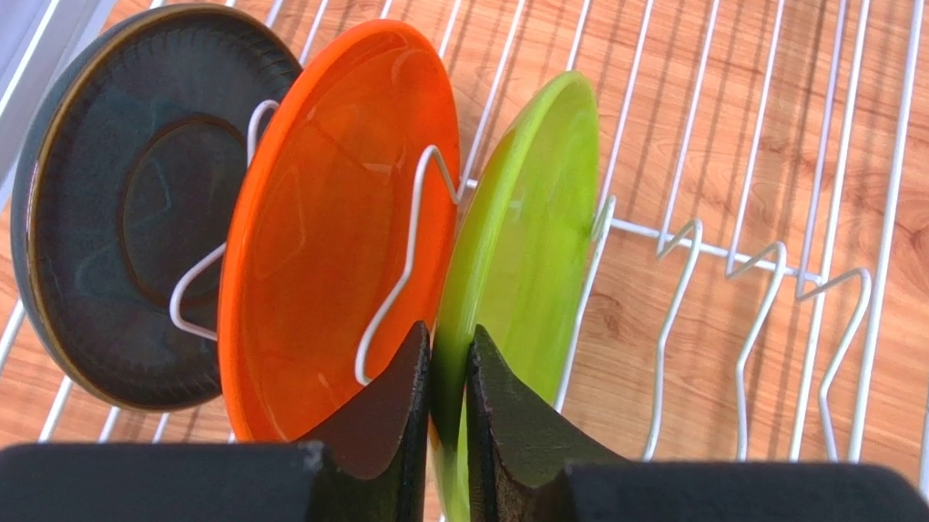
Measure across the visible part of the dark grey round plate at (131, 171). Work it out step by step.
Physical size ~ 11.9 cm
Opposite edges: (91, 392), (187, 4)
Size in the image = sqrt((187 - 91)**2 + (392 - 4)**2) = 400 px
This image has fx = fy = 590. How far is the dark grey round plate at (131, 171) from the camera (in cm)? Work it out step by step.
Depth = focal length * physical size / size in the image = 590 * 11.9 / 400 = 17.6 cm
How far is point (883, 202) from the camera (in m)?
0.290
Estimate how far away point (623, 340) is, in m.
0.273
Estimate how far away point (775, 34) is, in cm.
30.6
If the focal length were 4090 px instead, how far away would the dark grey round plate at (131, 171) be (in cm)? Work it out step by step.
Depth = focal length * physical size / size in the image = 4090 * 11.9 / 400 = 121.7 cm
